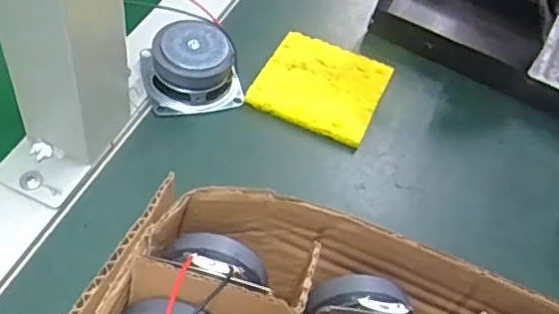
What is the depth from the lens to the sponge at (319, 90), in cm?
33.2
